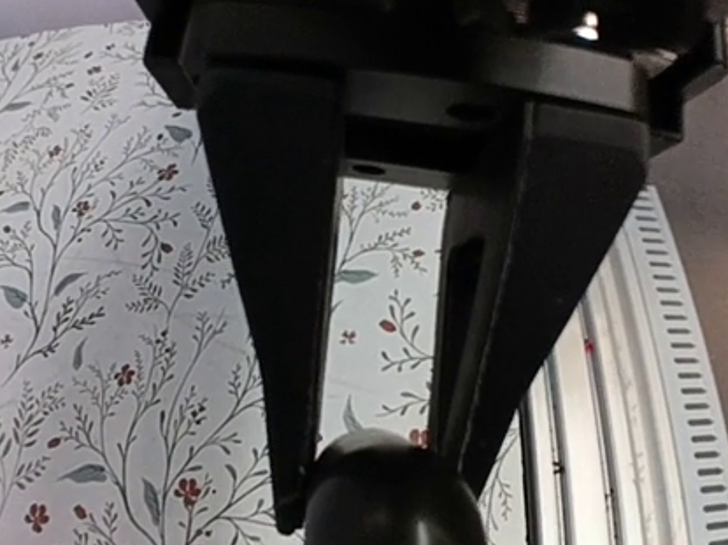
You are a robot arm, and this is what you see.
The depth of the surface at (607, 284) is 15.1 inches.
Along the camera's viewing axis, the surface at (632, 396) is 13.1 inches out.
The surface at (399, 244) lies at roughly 16.1 inches from the camera.
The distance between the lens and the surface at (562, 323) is 3.5 inches.
